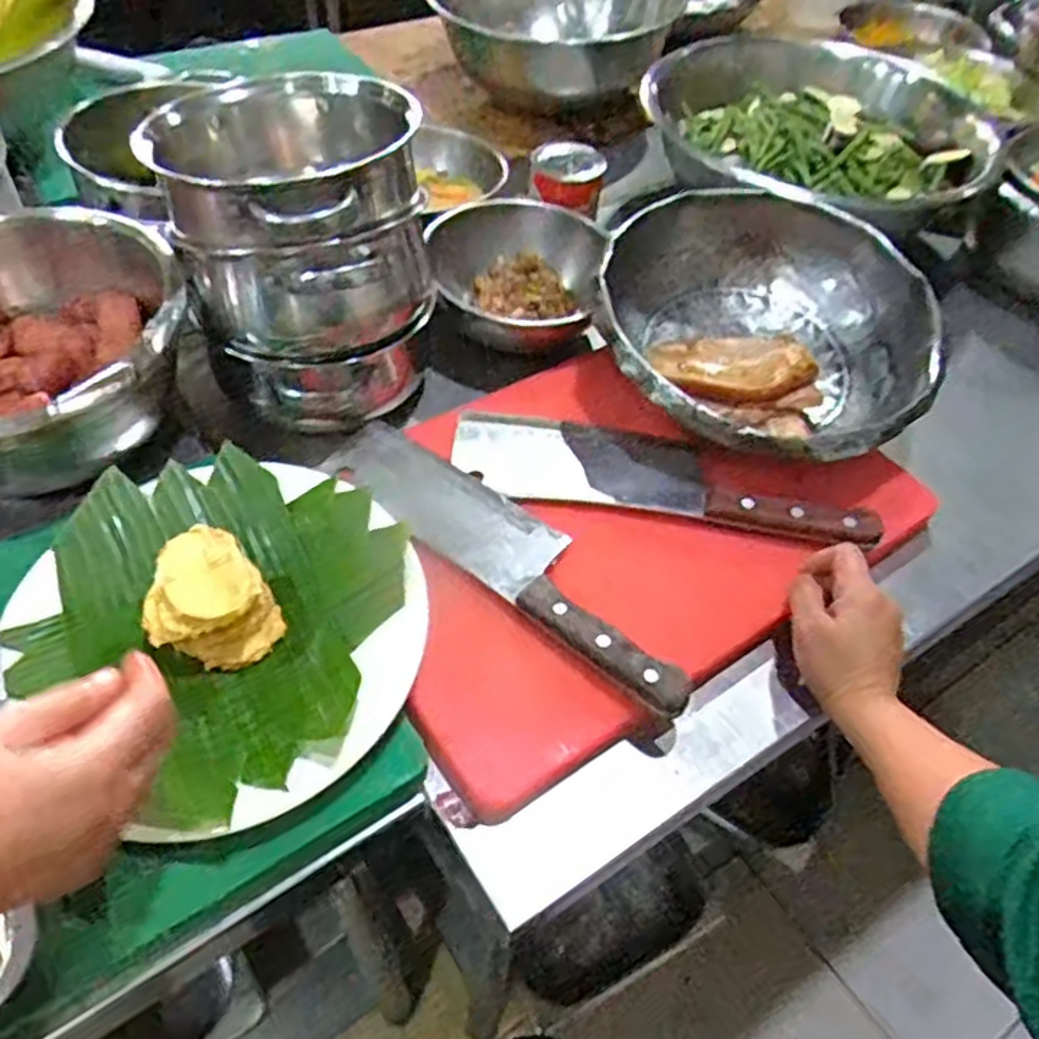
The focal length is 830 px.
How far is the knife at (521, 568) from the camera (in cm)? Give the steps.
Opposite edges: (348, 439), (691, 689)
Physical size across the view: about 30.1 cm
Apparent size = sqrt((691 - 348)^2 + (689 - 439)^2) = 424 px
Depth = focal length * physical size / apparent size = 830 * 30.1 / 424 = 58.9 cm
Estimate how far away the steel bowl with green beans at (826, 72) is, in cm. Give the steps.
Opposite edges: (640, 86), (1002, 169)
Physical size across the view: about 39.1 cm
Apparent size = sqrt((1002 - 640)^2 + (169 - 86)^2) = 371 px
Depth = focal length * physical size / apparent size = 830 * 39.1 / 371 = 87.5 cm
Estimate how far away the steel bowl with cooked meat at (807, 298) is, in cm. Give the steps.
Opposite edges: (598, 324), (943, 324)
Physical size across the view: about 29.1 cm
Apparent size = 943 - 598 = 345 px
Depth = focal length * physical size / apparent size = 830 * 29.1 / 345 = 70.0 cm
